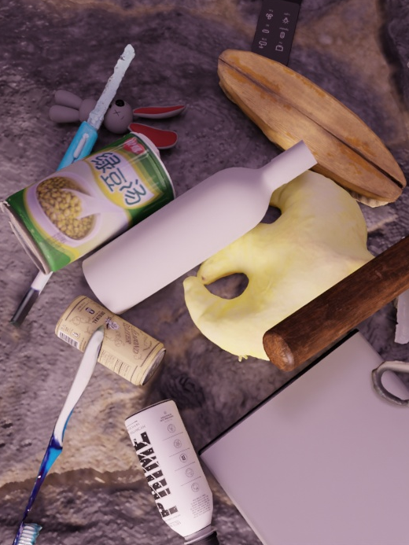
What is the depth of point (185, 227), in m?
0.54
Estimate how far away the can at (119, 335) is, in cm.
56.9
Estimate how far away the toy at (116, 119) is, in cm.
61.8
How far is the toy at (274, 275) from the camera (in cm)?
58.1
